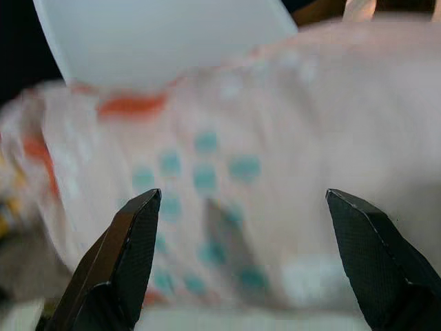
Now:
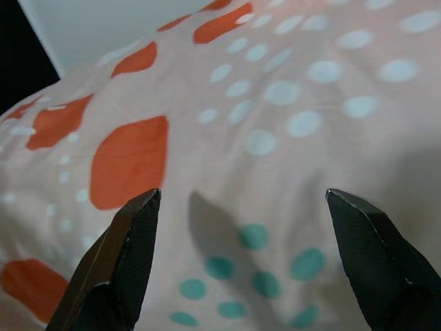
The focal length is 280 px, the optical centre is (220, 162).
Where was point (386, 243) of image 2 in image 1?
on the gripper
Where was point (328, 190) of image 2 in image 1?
on the gripper
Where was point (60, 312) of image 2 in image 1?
on the gripper
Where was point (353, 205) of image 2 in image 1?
on the gripper
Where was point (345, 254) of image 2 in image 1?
on the gripper
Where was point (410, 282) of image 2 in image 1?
on the gripper
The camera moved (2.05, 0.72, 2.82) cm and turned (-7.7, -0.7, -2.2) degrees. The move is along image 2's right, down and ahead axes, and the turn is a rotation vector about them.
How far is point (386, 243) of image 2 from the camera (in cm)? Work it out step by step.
In image 1: it moves with the camera, so can't triangulate
Depth by eye ~ 7.5 cm
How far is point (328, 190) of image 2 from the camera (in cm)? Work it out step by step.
In image 1: it moves with the camera, so can't triangulate
Depth by eye ~ 11.1 cm
